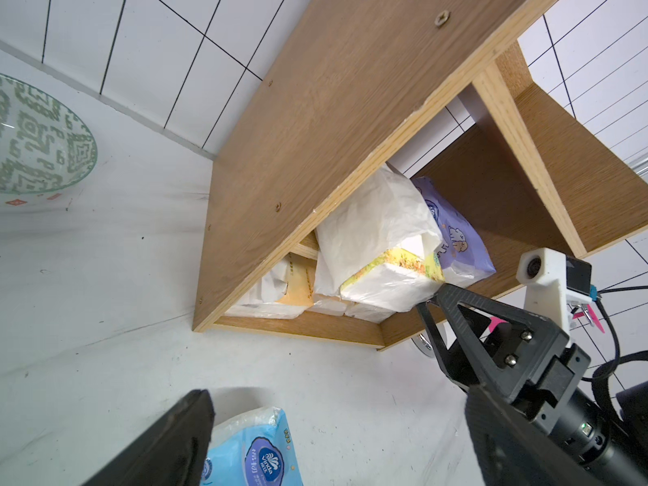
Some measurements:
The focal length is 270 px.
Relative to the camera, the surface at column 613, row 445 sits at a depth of 15.3 cm.
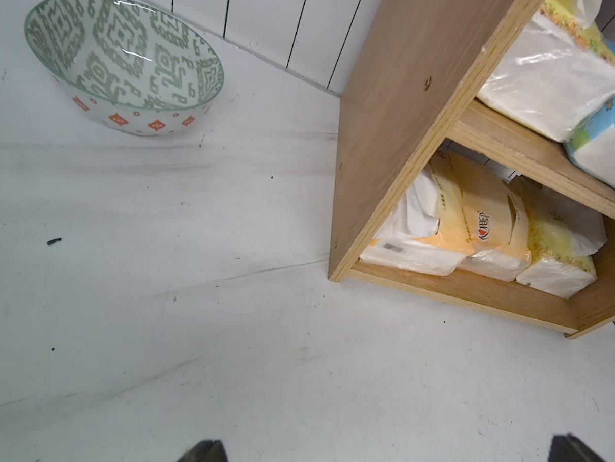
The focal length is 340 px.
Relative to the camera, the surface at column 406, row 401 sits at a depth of 25.8 cm.
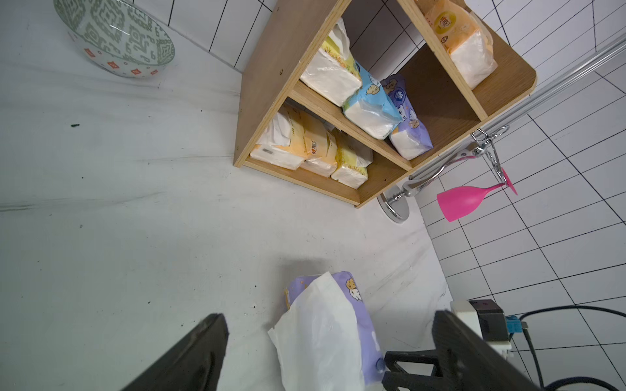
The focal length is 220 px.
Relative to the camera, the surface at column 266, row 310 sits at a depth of 30.6 cm.
